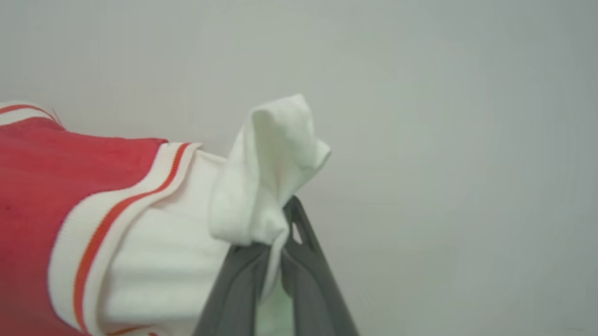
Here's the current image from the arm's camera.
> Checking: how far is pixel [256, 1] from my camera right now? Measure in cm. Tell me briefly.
The distance between the lens and pixel [256, 1] is 26.4 centimetres.
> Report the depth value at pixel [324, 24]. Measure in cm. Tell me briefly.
From the viewpoint of this photo, pixel [324, 24] is 27.1 centimetres away.
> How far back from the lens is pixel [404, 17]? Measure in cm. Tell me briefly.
The camera sees pixel [404, 17] at a depth of 26.9 centimetres.
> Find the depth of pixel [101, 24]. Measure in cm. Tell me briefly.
The distance between the lens and pixel [101, 24] is 26.1 centimetres.
